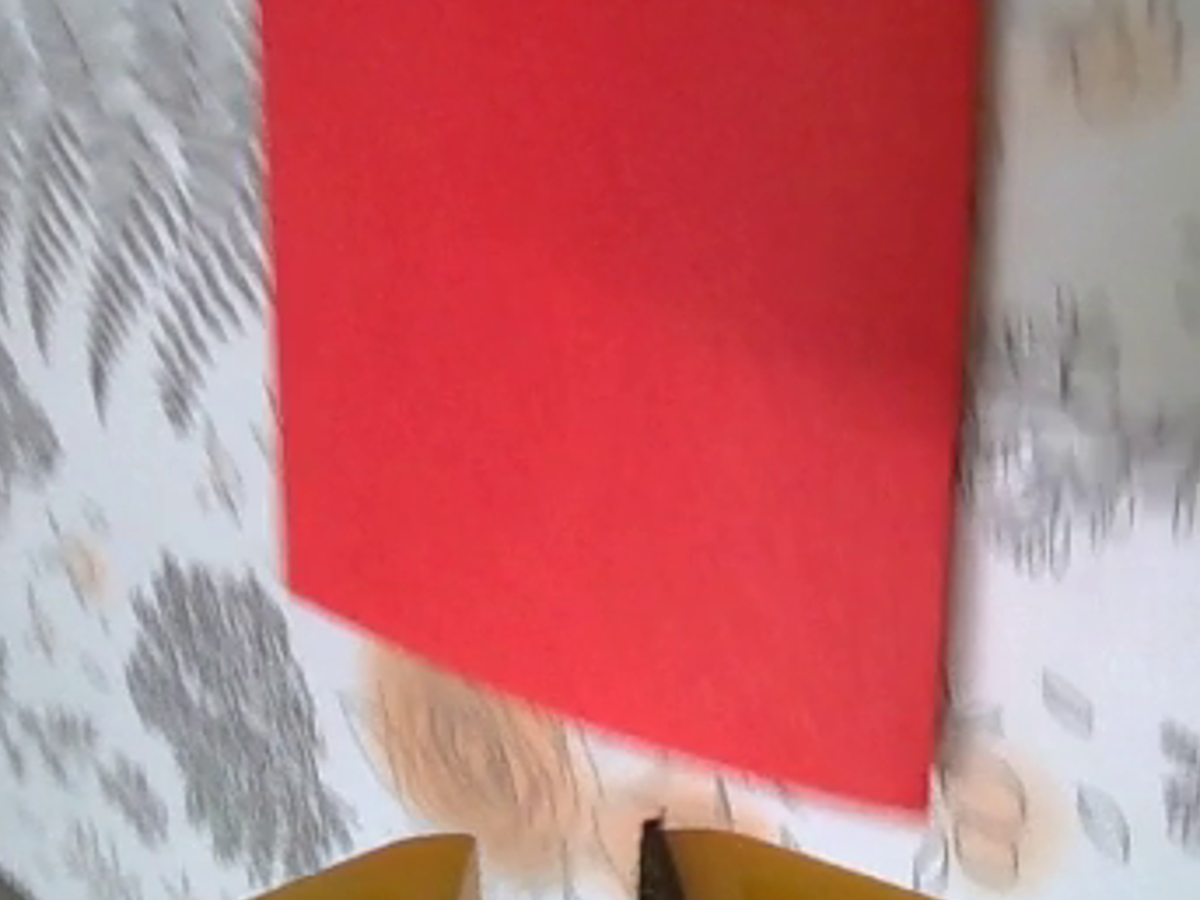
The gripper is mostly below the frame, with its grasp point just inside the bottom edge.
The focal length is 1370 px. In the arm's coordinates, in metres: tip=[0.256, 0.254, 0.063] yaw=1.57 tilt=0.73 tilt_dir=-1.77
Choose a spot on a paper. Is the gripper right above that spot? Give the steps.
Paper: at (613, 127)
Spot straight below the gripper: (921, 616)
Gap right in the picture ≈ -0.036 m
Gap up in the picture ≈ 0.043 m
Picture right, in the arm's axes = (cos(yaw), sin(yaw)) = (cos(1.57), sin(1.57)) = (0.001, 1.000)
Picture up, in the arm's axes = (-sin(yaw), cos(yaw)) = (-1.000, 0.001)
Move = gap right · picture right + gap up · picture up = -0.036 · (0.001, 1.000) + 0.043 · (-1.000, 0.001) = (-0.043, -0.036) m
New position = tip + move = (0.256, 0.254) + (-0.043, -0.036) = (0.213, 0.218) m
Length of the move = √((-0.043)² + (-0.036)²) = 0.056 m
Lined up (within 0.02 m)? 0.056 ≥ 0.02, so no
